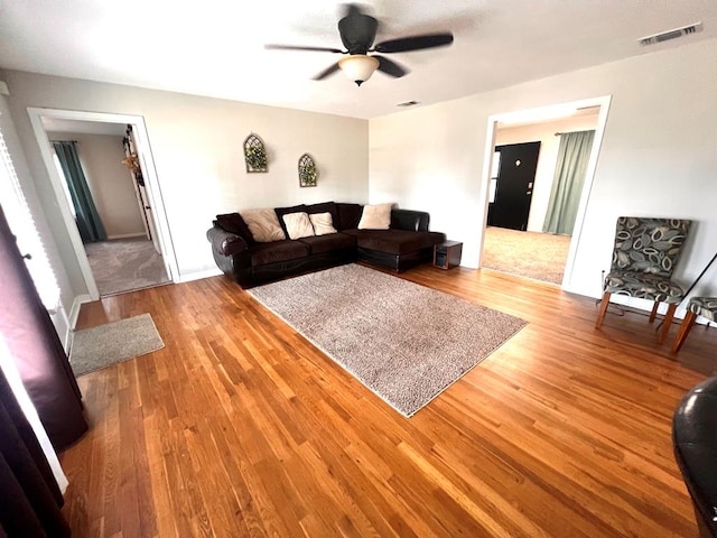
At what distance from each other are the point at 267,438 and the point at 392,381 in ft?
2.86

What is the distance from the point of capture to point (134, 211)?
7301 mm

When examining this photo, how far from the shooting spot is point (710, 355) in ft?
7.34

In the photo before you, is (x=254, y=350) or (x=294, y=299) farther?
(x=294, y=299)

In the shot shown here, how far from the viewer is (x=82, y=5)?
1.73 metres

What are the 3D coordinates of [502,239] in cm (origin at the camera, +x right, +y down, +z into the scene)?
(314, -65, 616)

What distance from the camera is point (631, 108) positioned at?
2.78 metres

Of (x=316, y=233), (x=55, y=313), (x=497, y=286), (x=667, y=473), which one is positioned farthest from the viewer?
(x=316, y=233)

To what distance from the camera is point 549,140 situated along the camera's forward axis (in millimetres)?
6223

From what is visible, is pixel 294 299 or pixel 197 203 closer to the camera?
pixel 294 299

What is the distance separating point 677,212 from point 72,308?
20.5ft

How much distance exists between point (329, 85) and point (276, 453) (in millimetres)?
3691

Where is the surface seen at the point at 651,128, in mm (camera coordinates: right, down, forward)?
(2802, -1345, 2699)

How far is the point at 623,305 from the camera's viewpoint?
3070 mm

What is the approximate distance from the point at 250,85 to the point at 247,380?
3.32 meters

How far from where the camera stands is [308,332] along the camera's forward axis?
263cm

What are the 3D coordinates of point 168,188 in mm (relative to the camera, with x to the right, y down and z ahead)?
(-2489, -1050, 3699)

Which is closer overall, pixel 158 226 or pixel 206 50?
pixel 206 50

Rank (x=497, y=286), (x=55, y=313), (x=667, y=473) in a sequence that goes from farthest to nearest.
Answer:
(x=497, y=286) > (x=55, y=313) > (x=667, y=473)

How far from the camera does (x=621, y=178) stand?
2.94 metres

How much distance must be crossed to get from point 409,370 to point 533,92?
3.57 metres

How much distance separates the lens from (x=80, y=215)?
21.1 ft

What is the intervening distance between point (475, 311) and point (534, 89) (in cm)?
274
